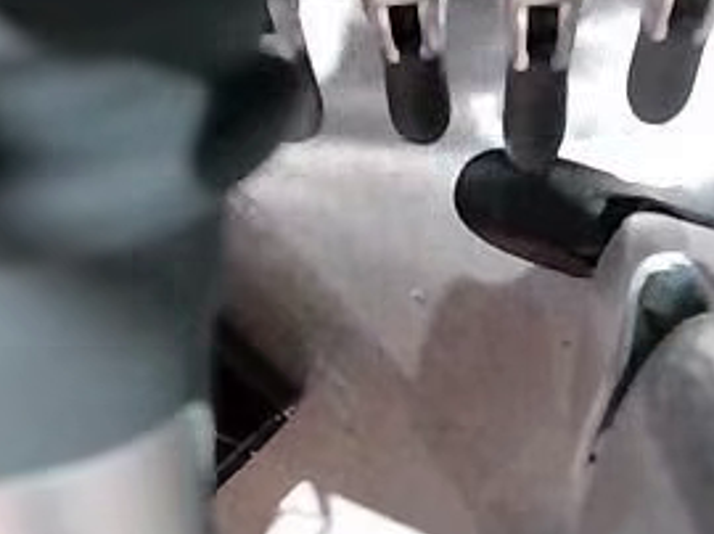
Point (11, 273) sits 5.6 centimetres from the camera.
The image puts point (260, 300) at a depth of 62.4 centimetres.
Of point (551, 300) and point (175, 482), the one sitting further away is point (551, 300).
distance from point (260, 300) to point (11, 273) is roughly 57.0 centimetres
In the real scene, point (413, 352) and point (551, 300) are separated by 10.6 centimetres, point to point.
